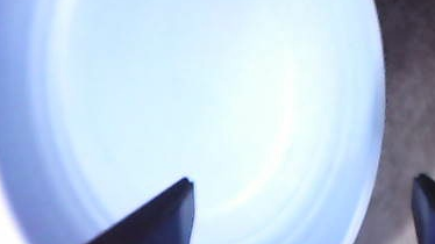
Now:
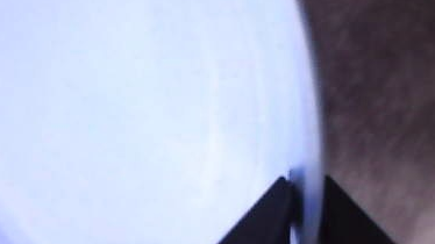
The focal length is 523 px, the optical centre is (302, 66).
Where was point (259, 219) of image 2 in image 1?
on the gripper
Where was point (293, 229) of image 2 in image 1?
moved
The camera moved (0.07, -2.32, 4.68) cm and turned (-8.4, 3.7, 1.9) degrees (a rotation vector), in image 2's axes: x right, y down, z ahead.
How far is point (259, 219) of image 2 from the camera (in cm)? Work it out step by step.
In image 1: it moves with the camera, so can't triangulate
Estimated depth ~ 9.8 cm
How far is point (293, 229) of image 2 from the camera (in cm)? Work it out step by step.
In image 1: it moved, so can't triangulate
Estimated depth ~ 11.1 cm
